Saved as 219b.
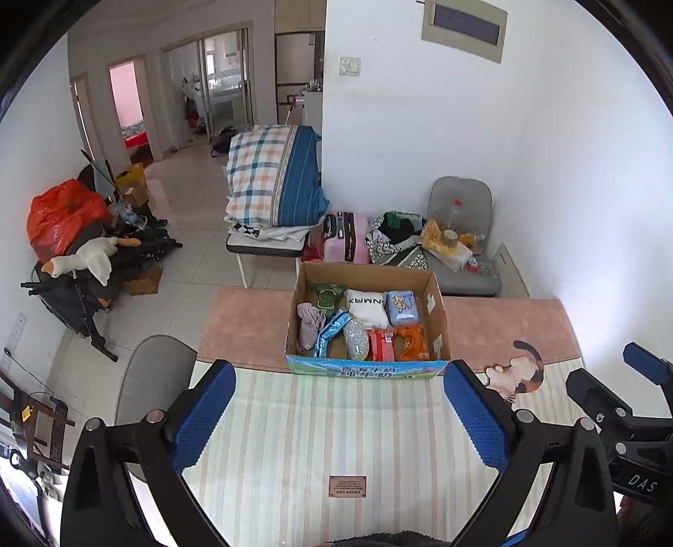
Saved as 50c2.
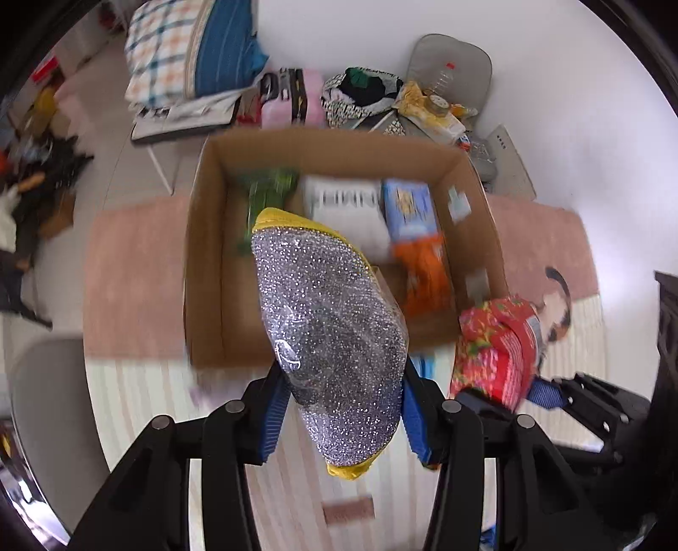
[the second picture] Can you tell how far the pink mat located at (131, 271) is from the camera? About 28.7 cm.
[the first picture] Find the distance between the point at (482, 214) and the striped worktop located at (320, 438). It comes to 133.0 cm.
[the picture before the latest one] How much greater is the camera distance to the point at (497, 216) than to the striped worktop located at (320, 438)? About 74.3 cm further away.
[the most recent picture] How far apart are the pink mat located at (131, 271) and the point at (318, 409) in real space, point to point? Just about 36.1 cm.
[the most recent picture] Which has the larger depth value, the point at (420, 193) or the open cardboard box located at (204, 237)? The point at (420, 193) lies farther out.
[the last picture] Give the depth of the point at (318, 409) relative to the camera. 9.1 cm or so.
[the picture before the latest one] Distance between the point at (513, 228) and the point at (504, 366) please Around 83.8 cm, point to point.
